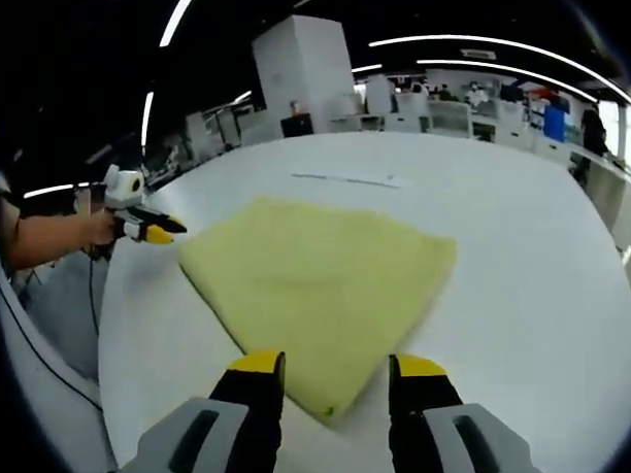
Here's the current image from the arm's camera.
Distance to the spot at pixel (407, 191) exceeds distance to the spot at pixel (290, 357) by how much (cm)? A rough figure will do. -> 30
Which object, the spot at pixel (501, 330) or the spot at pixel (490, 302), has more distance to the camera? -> spot at pixel (490, 302)
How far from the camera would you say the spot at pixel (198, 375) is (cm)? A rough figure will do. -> 16
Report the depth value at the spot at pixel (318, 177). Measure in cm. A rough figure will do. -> 61
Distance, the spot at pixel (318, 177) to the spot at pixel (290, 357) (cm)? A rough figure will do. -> 51
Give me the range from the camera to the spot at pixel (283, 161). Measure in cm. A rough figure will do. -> 85
